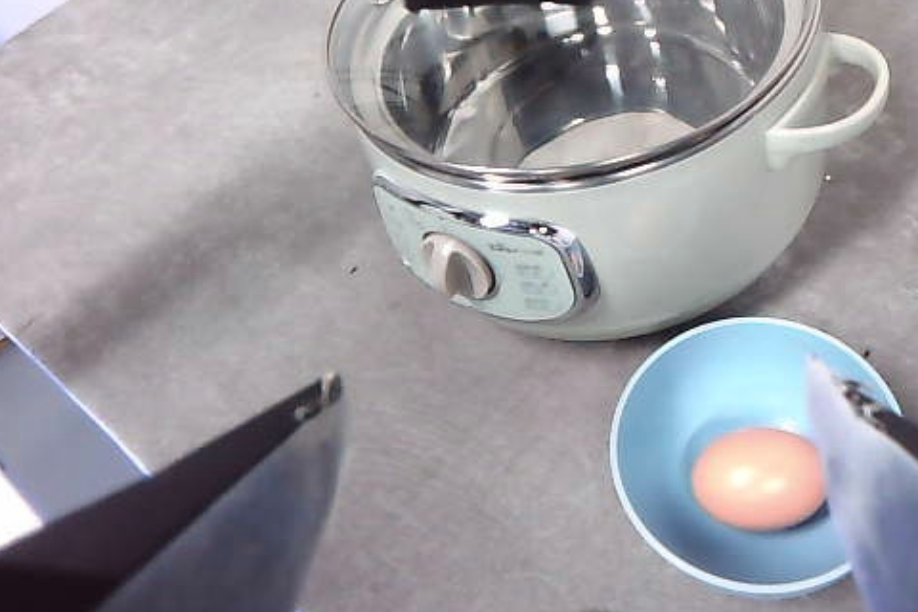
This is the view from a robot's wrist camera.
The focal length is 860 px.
Prompt: Tell me whether the jaws would still fall short of the plate seen at (655,435) once pushed 10 cm along their axis. (Y/N)
Response: Y.

Prompt: How far does the egg seen at (758,475) sit to either side of the jaws?
Response: Right 7.3 cm.

Prompt: Move the end effector until it points at the plate seen at (655,435) — how far in each direction, sideways and vertical?
Response: Right 3.2 cm, then down 15.4 cm.

Prompt: Tell me the distance between the camera and the egg seen at (758,475).
Response: 36.3 cm.

